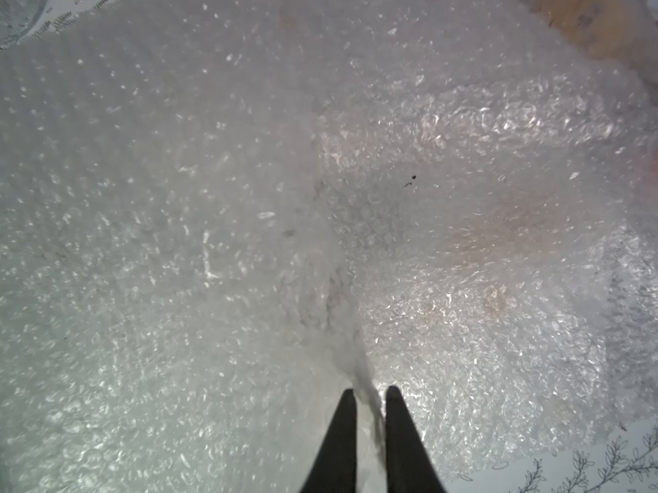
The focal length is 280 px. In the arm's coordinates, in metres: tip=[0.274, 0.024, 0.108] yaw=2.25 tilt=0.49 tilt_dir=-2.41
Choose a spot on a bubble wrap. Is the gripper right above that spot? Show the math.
Bubble wrap: pixel (505, 269)
Where the gripper would land: (372, 326)
Error right in the picture ≈ 0.089 m
Error up in the picture ≈ 0.037 m
Picture right, in the arm's axes = (cos(yaw), sin(yaw)) = (cos(2.25), sin(2.25)) = (-0.628, 0.778)
Picture up, in the arm's axes = (-sin(yaw), cos(yaw)) = (-0.778, -0.628)
Move = error right × picture right + error up × picture up = 0.089 × (-0.628, 0.778) + 0.037 × (-0.778, -0.628) = (-0.085, 0.046) m
New position = tip + move = (0.274, 0.024) + (-0.085, 0.046) = (0.189, 0.070) m
Length of the move = √((-0.085)² + 0.046²) = 0.097 m
Lined up (within 0.02 m)? 0.097 ≥ 0.02, so no
